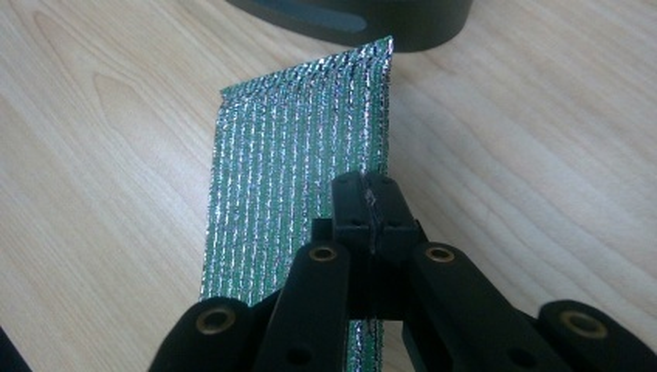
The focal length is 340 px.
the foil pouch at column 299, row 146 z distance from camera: 14.3 centimetres
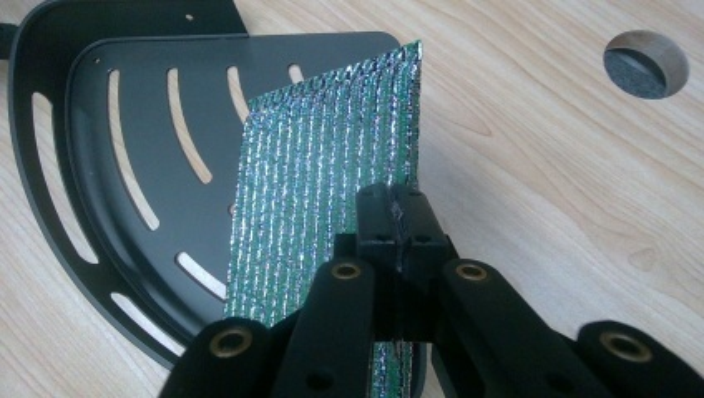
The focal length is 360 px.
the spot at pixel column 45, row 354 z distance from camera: 19.5 centimetres
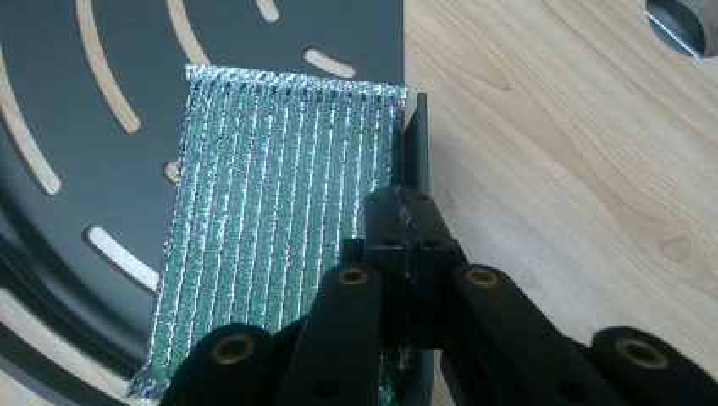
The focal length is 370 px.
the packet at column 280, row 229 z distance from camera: 12.5 centimetres
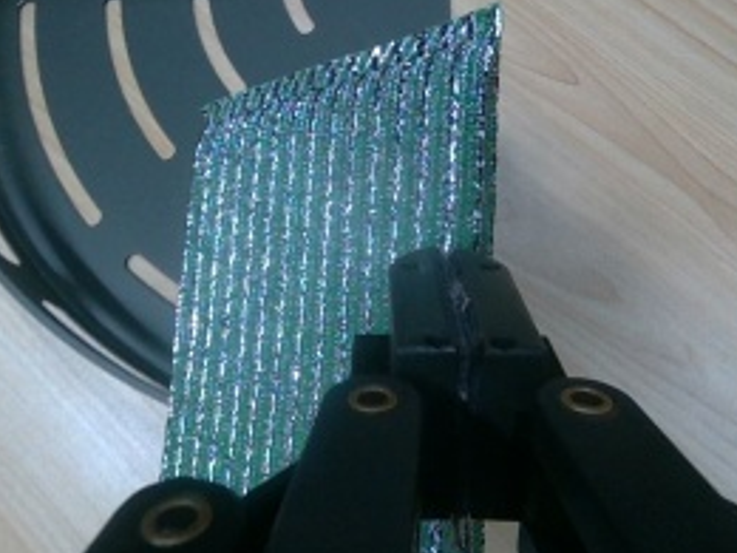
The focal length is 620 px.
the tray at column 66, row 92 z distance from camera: 26.9 centimetres
